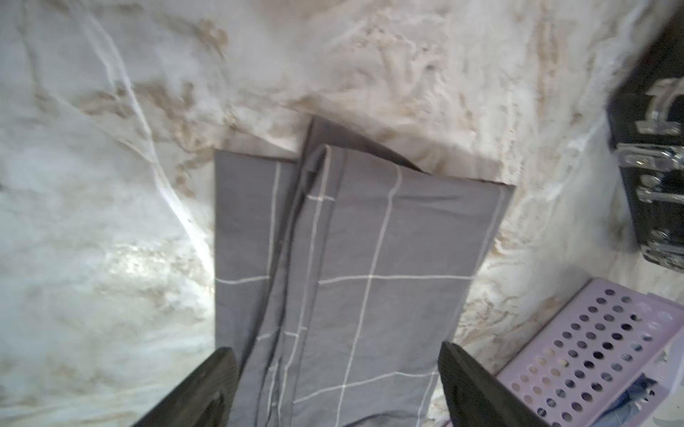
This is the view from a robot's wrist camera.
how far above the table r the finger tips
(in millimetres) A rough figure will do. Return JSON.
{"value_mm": 71}
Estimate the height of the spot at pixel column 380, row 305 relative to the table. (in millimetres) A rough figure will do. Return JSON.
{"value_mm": 16}
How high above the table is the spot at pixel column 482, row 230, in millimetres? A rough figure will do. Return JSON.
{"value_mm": 16}
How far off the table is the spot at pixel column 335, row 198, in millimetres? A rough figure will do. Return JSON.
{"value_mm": 17}
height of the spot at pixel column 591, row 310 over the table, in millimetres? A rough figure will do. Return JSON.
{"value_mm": 21}
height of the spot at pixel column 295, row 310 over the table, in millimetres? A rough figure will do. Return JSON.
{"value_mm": 16}
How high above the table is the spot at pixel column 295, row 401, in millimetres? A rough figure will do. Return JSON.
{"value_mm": 16}
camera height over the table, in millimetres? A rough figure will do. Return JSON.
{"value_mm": 136}
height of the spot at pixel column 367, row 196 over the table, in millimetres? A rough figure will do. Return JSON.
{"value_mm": 16}
